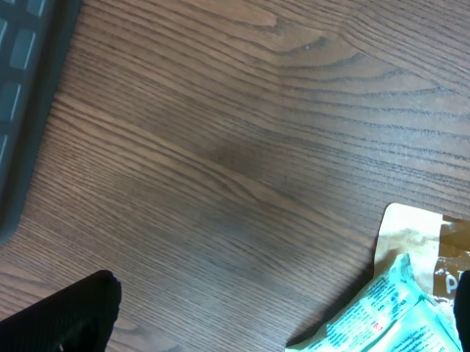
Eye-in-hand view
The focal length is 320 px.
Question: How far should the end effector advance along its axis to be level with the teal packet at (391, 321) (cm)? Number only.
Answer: 8.5

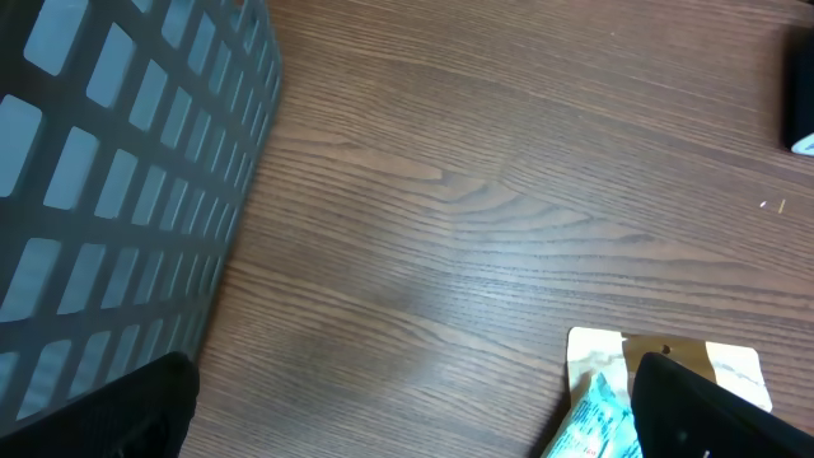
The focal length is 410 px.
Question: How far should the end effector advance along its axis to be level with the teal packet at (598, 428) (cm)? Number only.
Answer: 13.3

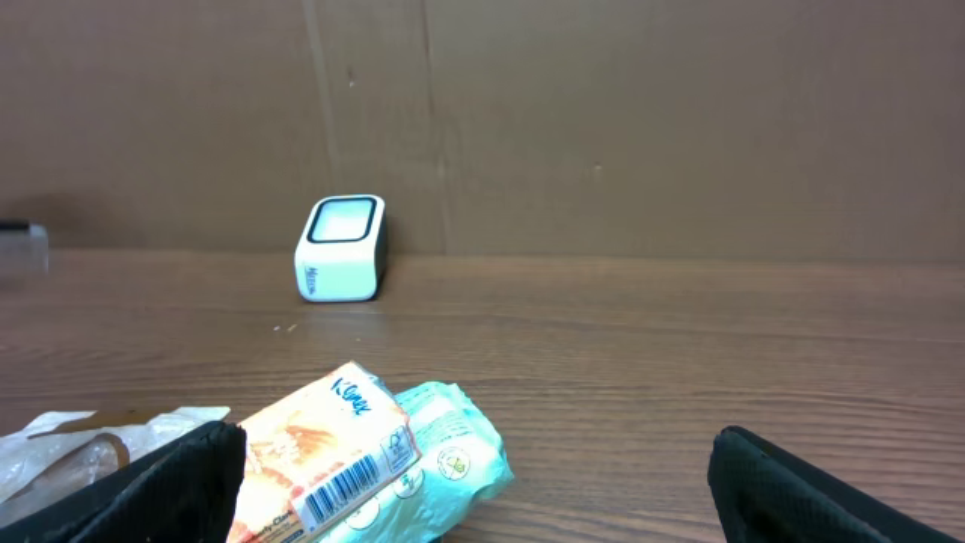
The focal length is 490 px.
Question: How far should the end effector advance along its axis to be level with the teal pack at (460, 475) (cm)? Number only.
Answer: 6.6

